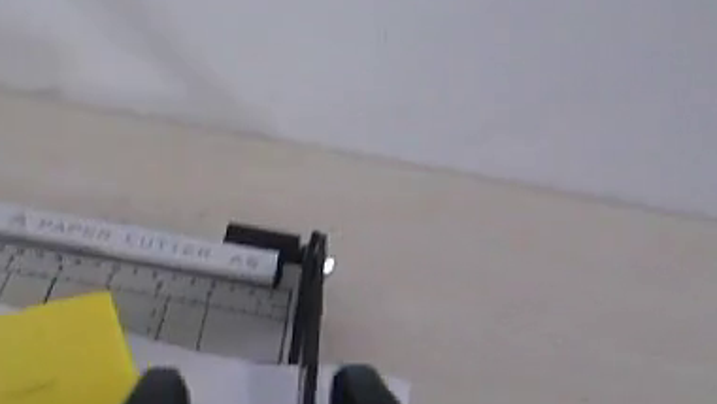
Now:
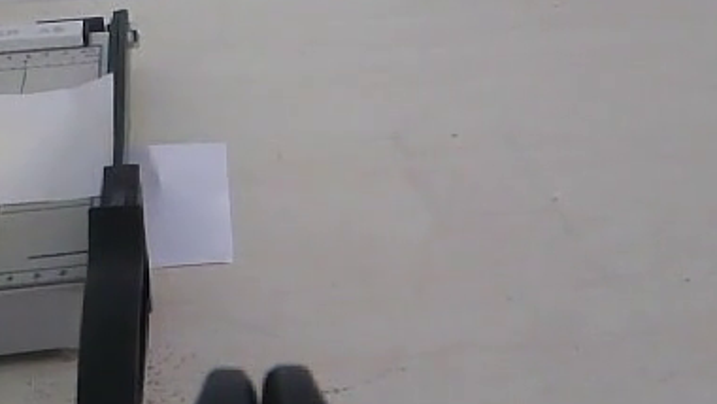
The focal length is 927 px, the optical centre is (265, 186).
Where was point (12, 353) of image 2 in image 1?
out of view
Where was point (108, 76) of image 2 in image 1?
[292, 364]
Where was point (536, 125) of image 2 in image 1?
out of view
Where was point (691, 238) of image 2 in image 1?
out of view
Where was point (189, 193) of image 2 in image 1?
out of view
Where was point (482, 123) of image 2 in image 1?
out of view
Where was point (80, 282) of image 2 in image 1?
out of view
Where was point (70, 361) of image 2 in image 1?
out of view
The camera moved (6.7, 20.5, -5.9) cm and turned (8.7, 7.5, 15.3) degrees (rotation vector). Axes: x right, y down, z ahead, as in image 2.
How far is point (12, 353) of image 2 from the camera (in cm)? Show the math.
Match in image 1: out of view, so can't triangulate
Depth ≈ 37.9 cm
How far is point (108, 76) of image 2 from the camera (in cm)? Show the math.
Match in image 1: (292, 364)
Lens distortion: small
Without the rotation = (292, 364) rotated by (-8.7, -7.5, -15.3) degrees = (238, 517)
Shift in y = 517 - 76 = 441 px
Pixels from centre = 517 - 186 = 331 px
Depth = (focal length * move down - pixels from centre * move ahead) / shift = (927 * 20.5 - 331 * (-5.9)) / 441 = (19003.5 - (-1952.9)) / 441 = 20956.4 / 441 = 47.5 cm
